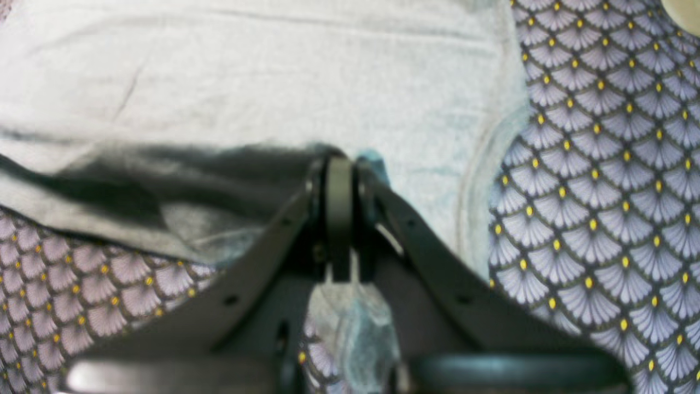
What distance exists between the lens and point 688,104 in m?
0.223

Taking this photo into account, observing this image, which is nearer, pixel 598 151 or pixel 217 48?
pixel 598 151

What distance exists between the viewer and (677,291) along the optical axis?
18.9cm

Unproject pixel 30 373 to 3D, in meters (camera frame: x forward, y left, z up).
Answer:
(0.218, 0.240, -0.132)

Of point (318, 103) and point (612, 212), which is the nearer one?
point (612, 212)

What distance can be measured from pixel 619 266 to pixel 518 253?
64mm

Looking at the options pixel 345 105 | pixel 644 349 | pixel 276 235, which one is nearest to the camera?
pixel 276 235

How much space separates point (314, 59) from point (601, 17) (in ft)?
0.858

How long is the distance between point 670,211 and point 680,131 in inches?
2.58

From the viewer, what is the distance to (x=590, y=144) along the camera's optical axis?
8.96 inches

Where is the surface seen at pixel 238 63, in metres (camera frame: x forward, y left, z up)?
(0.295, 0.111, 0.133)

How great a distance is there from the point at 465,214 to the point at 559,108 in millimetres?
122

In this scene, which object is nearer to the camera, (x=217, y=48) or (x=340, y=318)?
(x=340, y=318)

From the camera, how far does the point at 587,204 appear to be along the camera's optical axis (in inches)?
8.42

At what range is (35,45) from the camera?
338 mm

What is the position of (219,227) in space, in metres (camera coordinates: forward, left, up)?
(0.227, 0.101, -0.023)

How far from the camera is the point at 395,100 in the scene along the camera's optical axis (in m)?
0.262

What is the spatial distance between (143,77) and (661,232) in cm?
45.9

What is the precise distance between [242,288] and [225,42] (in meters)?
0.321

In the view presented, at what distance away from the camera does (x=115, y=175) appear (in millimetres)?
259

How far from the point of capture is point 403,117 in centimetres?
25.6

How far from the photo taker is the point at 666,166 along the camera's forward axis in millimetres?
213

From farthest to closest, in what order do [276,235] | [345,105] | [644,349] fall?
[345,105]
[644,349]
[276,235]
